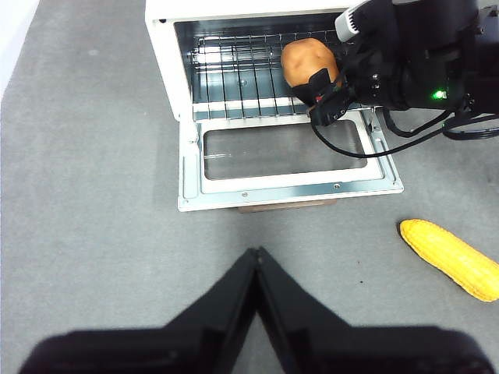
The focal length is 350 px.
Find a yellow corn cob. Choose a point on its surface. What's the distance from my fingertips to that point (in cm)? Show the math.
Where the fingertips would meet: at (258, 272), depth ≈ 12.3 cm
Yellow corn cob: at (439, 247), depth ≈ 43.0 cm
Ahead = object depth − fingertip depth = 43.0 − 12.3 = 30.7 cm
Right of the fingertips ≈ 22.1 cm
Down from the fingertips ≈ 4.3 cm
Total distance = √(ahead² + right² + down²) = √(30.7² + 22.1² + 4.3²) = 38.1 cm
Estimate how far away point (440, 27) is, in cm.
27.6
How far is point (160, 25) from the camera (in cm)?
39.1
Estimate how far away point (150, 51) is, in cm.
64.7
